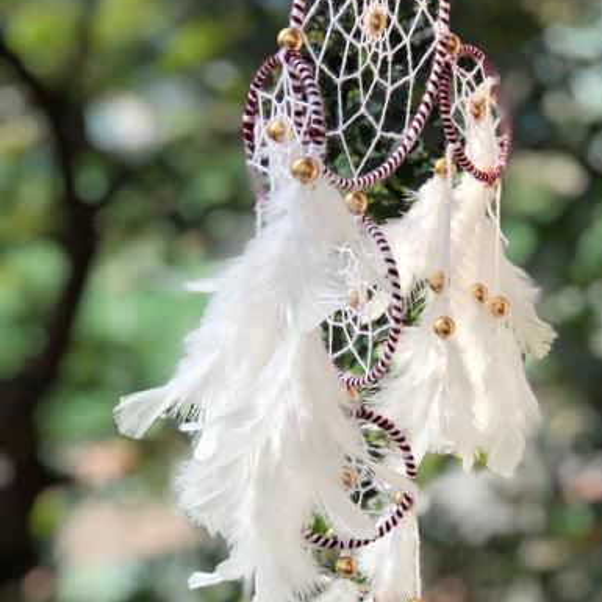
**Question:** What's your best estimate of how long the tassel of feathers at (x=257, y=308) is?
(1) 5 inches
(2) 9 inches
**Answer:** 1

**Question:** From the image, estimate how long the fluffy white feather at (x=280, y=468) really is.
(1) 19 inches
(2) 4 inches
(3) 7 inches
(4) 12 inches
**Answer:** 2

**Question:** please estimate depth for the fluffy white feather at (x=280, y=468)
(1) 53 inches
(2) 25 inches
(3) 37 inches
**Answer:** 3

**Question:** In the actual world, the woven web at (x=346, y=33) is how far from the tassel of feathers at (x=257, y=308)?
(1) 22 inches
(2) 11 inches
(3) 6 inches
(4) 43 inches
**Answer:** 3

**Question:** please estimate depth for the woven web at (x=346, y=33)
(1) 39 inches
(2) 59 inches
**Answer:** 1

